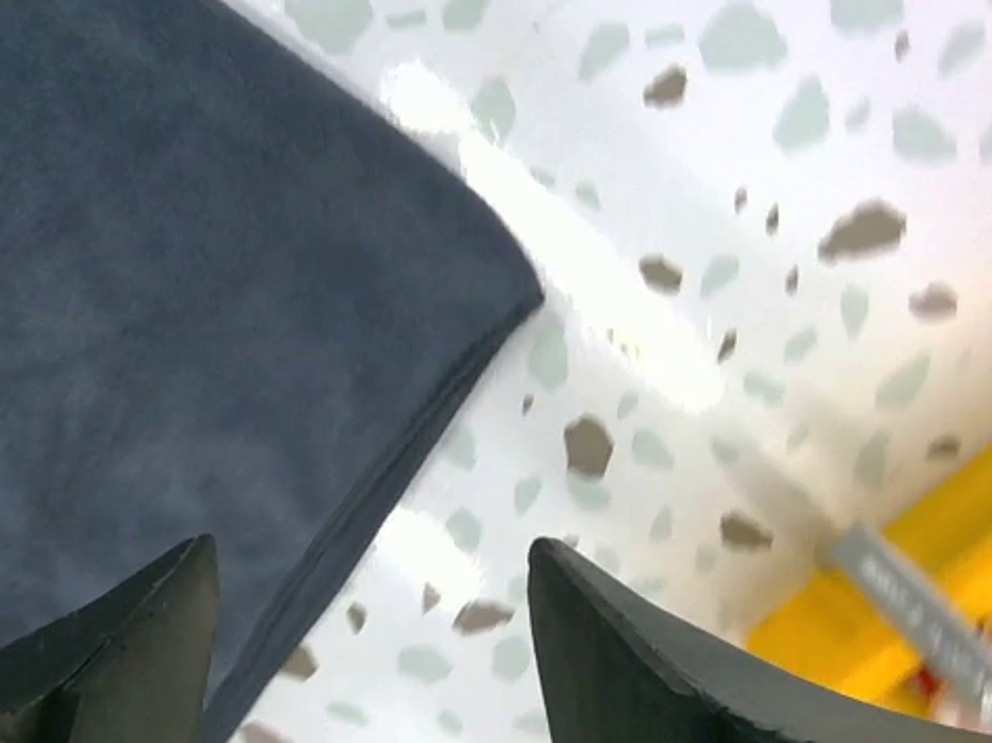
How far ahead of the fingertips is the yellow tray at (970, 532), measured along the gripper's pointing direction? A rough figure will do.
Around 5 centimetres.

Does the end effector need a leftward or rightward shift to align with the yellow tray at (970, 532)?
Right.

